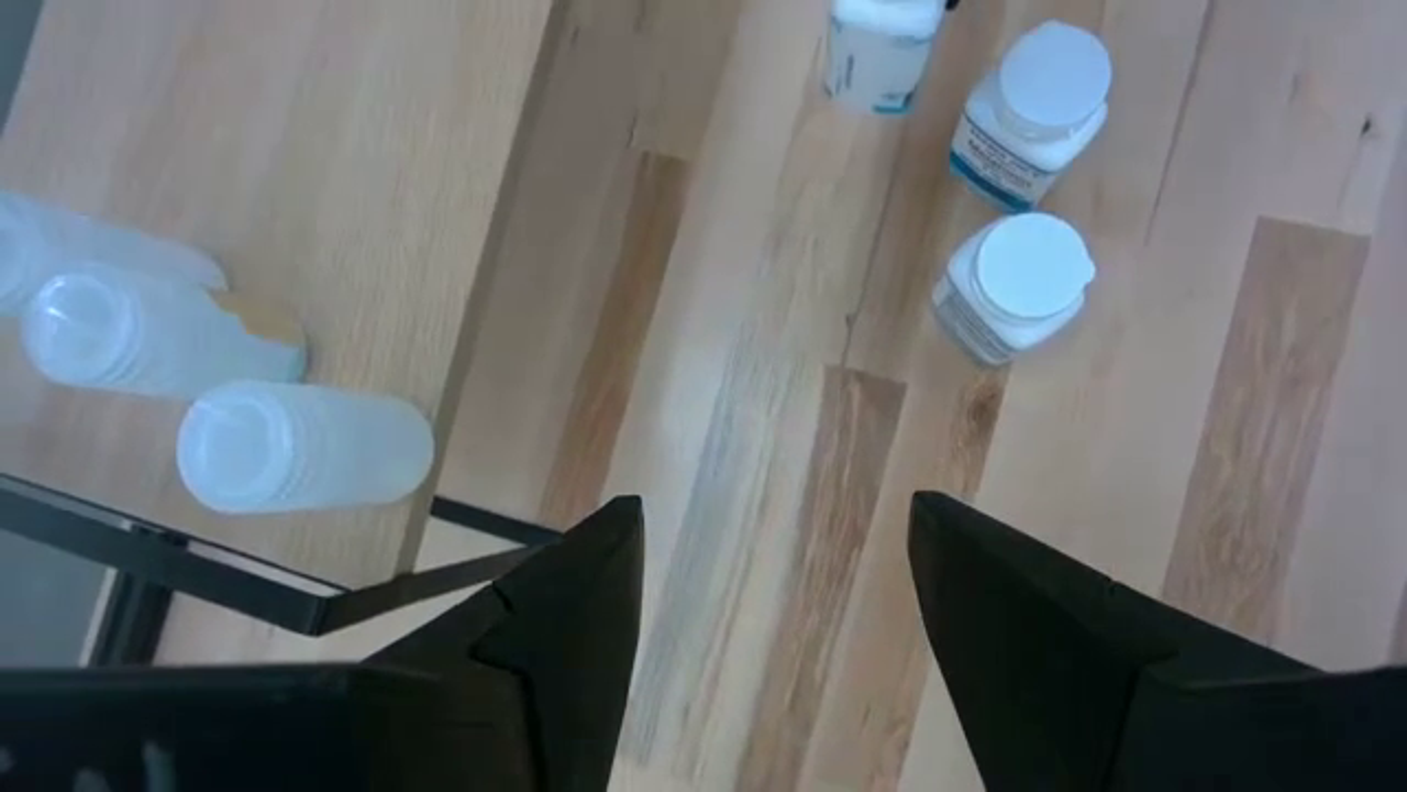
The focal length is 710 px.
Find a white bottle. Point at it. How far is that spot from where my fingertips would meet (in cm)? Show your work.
Where the fingertips would meet: pixel (775, 528), depth ≈ 11.0 cm
White bottle: pixel (1038, 111), depth ≈ 26.3 cm
Ahead = object depth − fingertip depth = 26.3 − 11.0 = 15.3 cm
Right of the fingertips ≈ 11.2 cm
Down from the fingertips ≈ -12.8 cm
Straight-line distance = √(ahead² + right² + down²) = √(15.3² + 11.2² + (-12.8)²) = 22.9 cm
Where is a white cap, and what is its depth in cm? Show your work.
Pixel: (1058, 69)
Edges: (1020, 39), (1091, 111)
Size in pixels = √((1091 − 1020)² + (111 − 39)²) = 101 px
Actual size ≈ 3.8 cm
Depth = focal length × actual size ÷ size in pixels = 710 × 3.8 ÷ 101 = 26.7 cm
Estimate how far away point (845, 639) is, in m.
0.336
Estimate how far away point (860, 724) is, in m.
0.331
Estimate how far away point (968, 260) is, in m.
0.278
